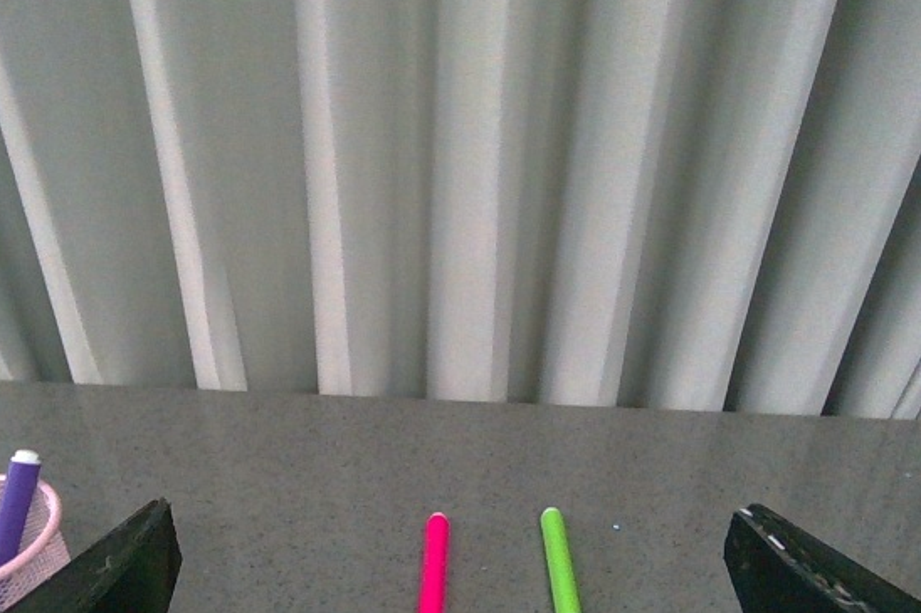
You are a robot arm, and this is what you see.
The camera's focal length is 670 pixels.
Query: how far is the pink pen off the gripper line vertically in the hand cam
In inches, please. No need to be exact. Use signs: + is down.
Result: +10
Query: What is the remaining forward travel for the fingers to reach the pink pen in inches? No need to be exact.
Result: 10
